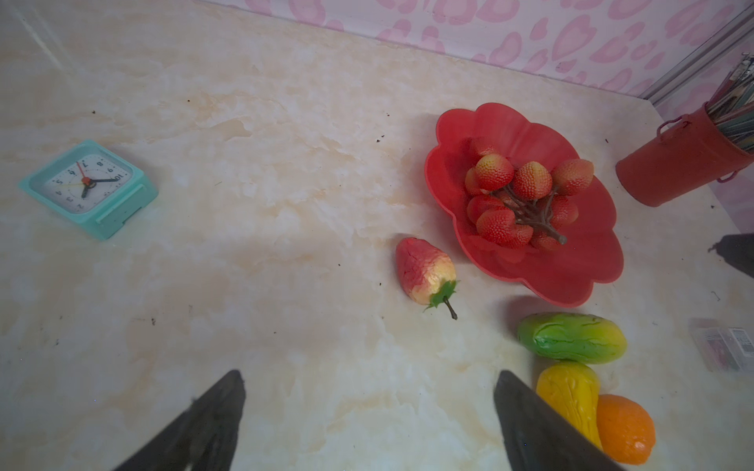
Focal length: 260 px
**Question:** To put the fruit bowl at column 561, row 273 at the image centre by sliding the object itself, should it move right or left?
**Answer:** Left

**Question:** To tow the fruit bowl at column 561, row 273 closer to the centre of the photo, which side of it should the rope be tied to, left or right?
**Answer:** Left

